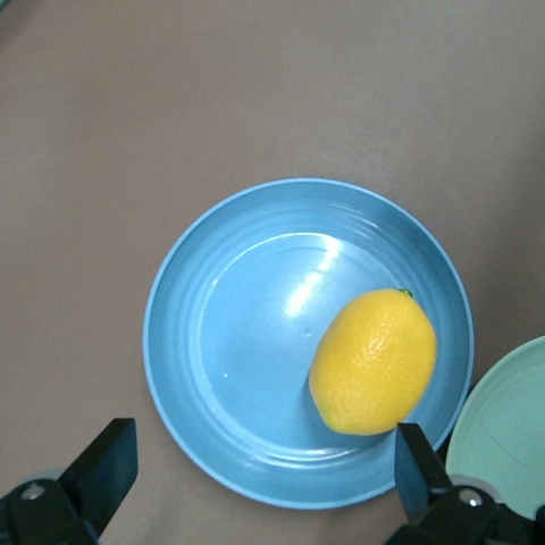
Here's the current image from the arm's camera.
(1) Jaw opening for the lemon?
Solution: It measures about 5.9 centimeters.
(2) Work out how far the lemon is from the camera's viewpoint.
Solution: Somewhere near 21.9 centimeters.
